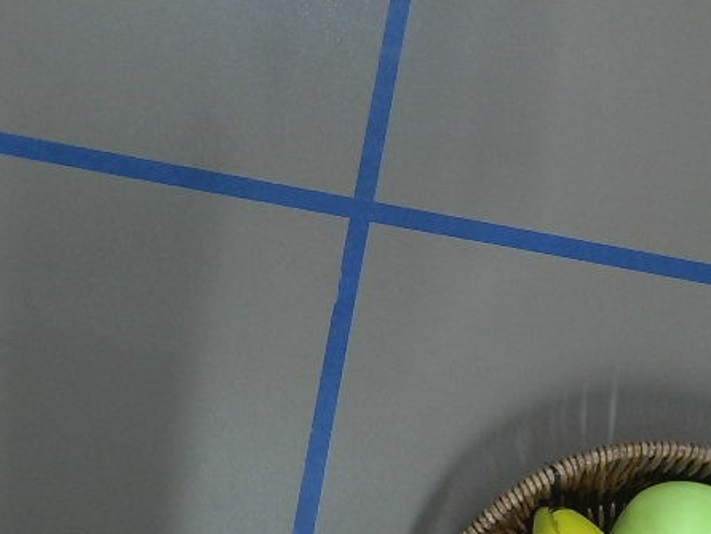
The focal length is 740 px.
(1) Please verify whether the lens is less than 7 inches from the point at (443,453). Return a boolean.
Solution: false
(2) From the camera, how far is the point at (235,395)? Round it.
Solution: Looks like 14 inches.
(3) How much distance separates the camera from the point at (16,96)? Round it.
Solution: Looks like 13 inches.
